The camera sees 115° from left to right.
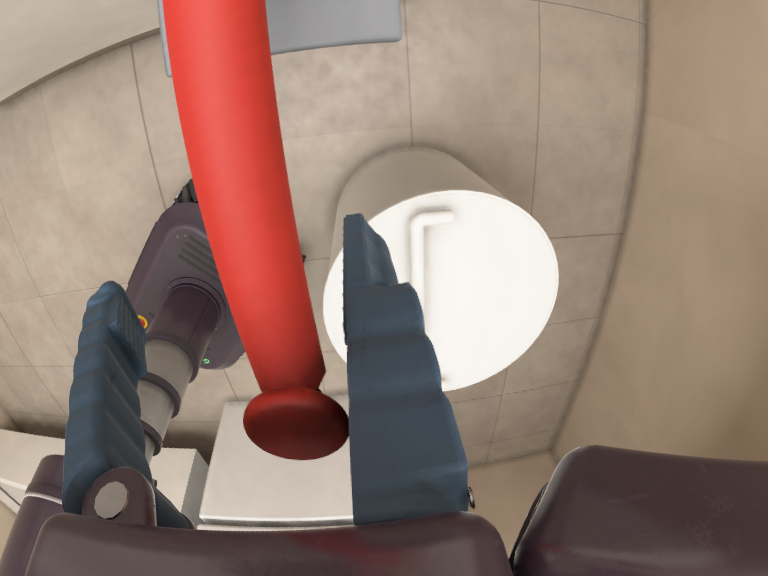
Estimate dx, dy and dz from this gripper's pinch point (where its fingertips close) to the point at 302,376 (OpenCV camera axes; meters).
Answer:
(-0.002, 0.042, -0.099)

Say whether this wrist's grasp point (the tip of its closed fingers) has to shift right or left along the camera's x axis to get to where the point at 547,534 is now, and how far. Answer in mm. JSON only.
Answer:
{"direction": "right", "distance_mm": 46}

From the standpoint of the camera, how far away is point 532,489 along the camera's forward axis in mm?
1743

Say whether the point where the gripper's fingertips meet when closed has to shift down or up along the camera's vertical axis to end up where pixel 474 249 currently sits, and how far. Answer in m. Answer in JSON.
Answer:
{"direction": "up", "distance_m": 0.050}

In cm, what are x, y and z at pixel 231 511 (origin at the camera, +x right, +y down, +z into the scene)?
(-50.5, 74.0, 104.8)

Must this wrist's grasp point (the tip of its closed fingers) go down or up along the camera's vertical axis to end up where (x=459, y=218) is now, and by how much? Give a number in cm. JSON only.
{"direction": "up", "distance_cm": 10.0}

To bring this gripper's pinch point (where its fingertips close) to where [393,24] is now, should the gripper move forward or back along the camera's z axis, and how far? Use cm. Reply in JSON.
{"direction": "back", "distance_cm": 7.9}

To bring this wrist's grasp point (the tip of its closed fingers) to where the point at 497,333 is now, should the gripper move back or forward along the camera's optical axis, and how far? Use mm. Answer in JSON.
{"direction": "forward", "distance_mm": 602}

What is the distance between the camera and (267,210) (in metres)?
0.070

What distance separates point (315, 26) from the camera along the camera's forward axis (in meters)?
0.111

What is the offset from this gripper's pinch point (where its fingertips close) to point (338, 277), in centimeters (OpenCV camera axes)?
(-6.4, 0.1, 49.4)

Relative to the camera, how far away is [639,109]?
96.8 cm

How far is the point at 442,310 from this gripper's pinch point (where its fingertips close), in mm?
574

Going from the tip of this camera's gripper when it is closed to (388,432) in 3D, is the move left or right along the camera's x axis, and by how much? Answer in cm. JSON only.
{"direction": "right", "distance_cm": 1.9}

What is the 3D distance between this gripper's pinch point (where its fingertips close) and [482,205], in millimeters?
496

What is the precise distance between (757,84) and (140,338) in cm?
117.9

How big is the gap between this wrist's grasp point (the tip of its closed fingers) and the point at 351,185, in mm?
809

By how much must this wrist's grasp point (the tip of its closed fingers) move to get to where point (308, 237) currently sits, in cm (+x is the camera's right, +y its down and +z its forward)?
(-20.9, -13.2, 93.8)

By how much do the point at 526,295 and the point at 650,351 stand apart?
30.02 inches

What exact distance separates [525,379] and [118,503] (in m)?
1.693
